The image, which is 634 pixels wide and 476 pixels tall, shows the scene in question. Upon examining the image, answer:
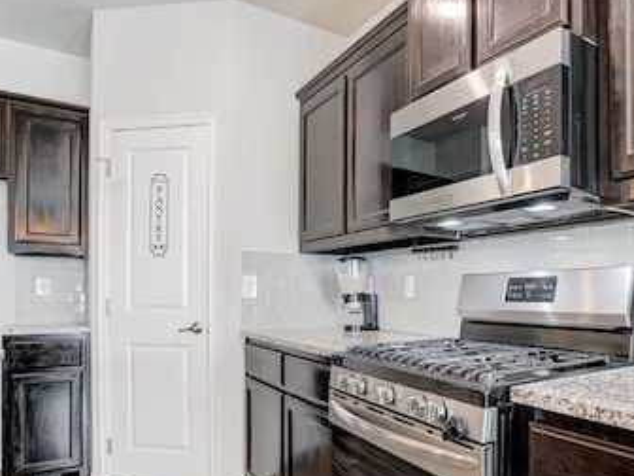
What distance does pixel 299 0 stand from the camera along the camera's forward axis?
3271 millimetres

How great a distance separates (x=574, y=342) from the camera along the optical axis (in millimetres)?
1539

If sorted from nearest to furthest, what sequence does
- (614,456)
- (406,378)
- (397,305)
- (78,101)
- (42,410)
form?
(614,456) < (406,378) < (397,305) < (42,410) < (78,101)

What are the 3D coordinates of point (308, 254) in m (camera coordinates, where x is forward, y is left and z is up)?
(3.33, 0.03, -0.11)

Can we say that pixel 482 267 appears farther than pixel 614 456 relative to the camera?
Yes

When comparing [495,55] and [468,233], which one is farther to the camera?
[468,233]

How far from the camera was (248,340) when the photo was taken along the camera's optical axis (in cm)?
300

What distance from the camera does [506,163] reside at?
57.2 inches

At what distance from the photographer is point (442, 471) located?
1.23m

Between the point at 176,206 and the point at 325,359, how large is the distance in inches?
63.4

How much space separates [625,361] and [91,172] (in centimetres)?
308

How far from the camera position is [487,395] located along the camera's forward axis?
1.13 meters

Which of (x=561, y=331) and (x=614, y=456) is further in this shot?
(x=561, y=331)

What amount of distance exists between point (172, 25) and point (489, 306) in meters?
2.53

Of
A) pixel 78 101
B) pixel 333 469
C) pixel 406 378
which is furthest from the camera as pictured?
pixel 78 101

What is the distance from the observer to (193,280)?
320cm

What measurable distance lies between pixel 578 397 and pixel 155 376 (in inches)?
106

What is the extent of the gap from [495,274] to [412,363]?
67cm

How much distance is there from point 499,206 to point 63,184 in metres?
2.97

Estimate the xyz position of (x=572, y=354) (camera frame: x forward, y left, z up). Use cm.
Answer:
(147, -77, -35)

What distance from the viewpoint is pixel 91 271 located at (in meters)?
3.43

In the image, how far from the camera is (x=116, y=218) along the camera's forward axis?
3368mm

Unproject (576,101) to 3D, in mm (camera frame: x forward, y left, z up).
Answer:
(1320, -666, 351)
